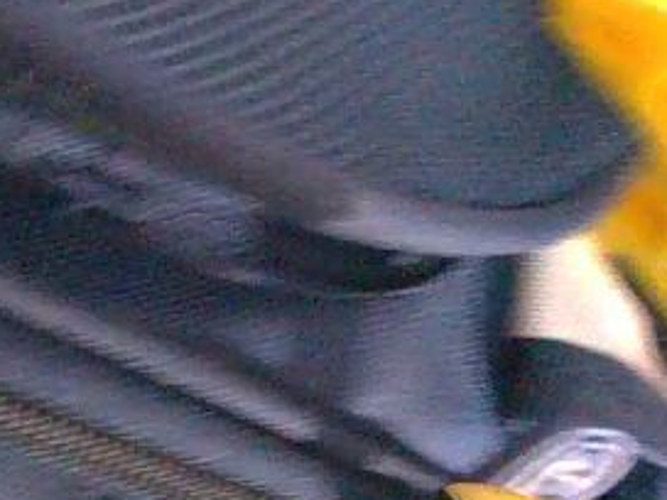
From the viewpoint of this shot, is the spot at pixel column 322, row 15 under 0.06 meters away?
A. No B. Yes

A

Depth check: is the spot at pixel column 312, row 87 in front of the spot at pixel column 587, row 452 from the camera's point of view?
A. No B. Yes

B

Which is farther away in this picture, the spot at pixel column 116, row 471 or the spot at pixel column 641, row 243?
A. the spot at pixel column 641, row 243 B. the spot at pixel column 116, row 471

A

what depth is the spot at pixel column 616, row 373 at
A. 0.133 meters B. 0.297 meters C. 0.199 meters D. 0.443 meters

A

